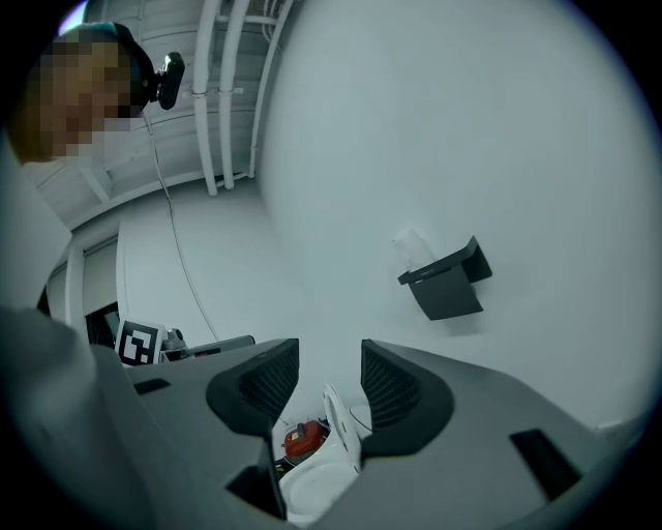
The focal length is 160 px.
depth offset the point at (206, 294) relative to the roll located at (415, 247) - 684 millimetres.
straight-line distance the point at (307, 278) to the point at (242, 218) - 938 millimetres.
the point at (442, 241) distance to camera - 343 millimetres.
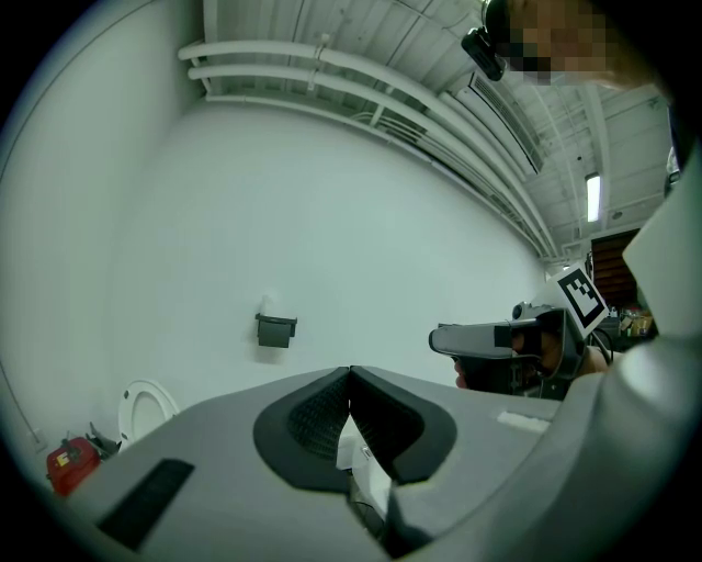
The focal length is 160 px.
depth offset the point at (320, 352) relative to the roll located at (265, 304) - 131 millimetres.
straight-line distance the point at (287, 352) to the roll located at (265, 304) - 273 millimetres.
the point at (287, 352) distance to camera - 759 millimetres.
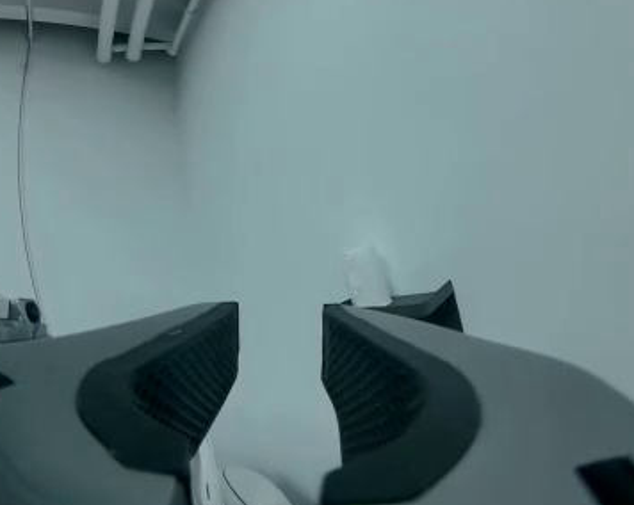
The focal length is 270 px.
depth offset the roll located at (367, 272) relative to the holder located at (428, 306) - 109 millimetres.
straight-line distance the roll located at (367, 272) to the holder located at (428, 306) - 134 millimetres.
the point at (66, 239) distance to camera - 958 millimetres.
